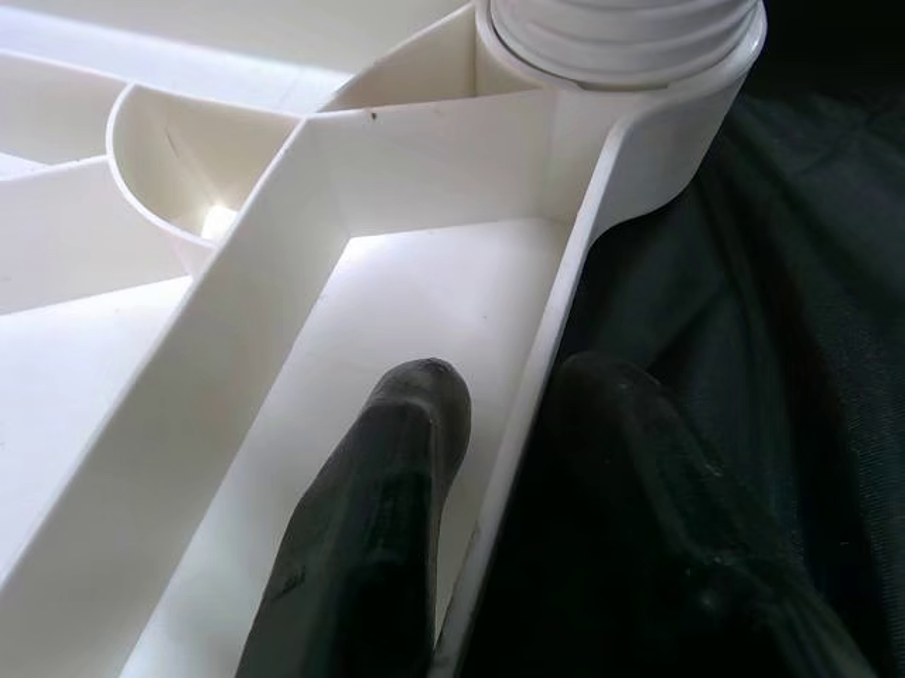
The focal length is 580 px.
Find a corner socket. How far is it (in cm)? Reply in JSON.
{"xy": [622, 43], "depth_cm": 9.3}
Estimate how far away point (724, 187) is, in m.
0.125
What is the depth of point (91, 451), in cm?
8.3
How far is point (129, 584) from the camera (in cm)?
9.4
